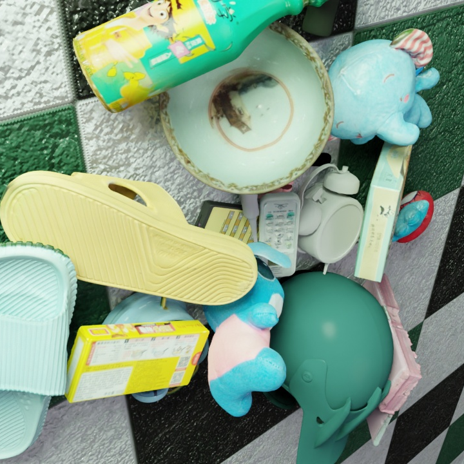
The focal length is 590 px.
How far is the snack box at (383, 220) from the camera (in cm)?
81.6
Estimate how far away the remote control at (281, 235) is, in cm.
75.4
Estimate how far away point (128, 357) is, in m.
0.618
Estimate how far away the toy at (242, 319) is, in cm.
71.7
